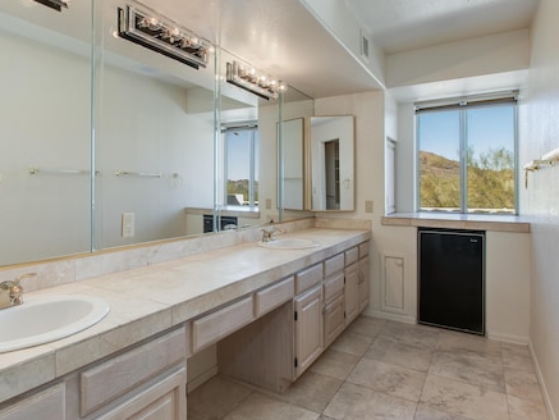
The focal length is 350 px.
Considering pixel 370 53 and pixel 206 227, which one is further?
pixel 370 53

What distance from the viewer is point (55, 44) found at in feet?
5.25

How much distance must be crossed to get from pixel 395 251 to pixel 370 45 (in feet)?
6.25

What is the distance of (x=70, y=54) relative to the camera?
5.45 feet

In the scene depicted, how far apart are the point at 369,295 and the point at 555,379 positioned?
5.50ft

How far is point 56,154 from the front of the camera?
1.68m

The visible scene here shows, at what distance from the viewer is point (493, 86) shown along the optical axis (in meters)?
3.68

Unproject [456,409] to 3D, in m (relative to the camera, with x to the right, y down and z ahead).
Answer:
(0.99, 1.14, 2.30)

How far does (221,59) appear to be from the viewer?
2503 millimetres

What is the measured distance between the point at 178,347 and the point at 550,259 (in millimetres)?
2137

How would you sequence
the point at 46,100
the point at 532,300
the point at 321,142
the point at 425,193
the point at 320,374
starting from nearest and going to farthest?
the point at 46,100, the point at 320,374, the point at 532,300, the point at 321,142, the point at 425,193

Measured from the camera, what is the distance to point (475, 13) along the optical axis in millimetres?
2857

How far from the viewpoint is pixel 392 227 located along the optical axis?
11.9 ft

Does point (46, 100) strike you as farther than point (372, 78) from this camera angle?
No

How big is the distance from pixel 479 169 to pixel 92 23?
394 cm

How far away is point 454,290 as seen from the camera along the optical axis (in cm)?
347

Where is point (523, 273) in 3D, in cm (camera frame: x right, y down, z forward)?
(197, 50, 326)

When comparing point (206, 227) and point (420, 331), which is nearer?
point (206, 227)

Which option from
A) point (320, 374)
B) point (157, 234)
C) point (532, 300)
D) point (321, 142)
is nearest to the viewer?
point (157, 234)

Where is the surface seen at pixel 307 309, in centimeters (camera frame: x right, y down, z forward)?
(16, 63, 237)

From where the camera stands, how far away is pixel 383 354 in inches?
116

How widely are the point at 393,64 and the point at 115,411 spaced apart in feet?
11.9

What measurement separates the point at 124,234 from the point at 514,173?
3.84 meters
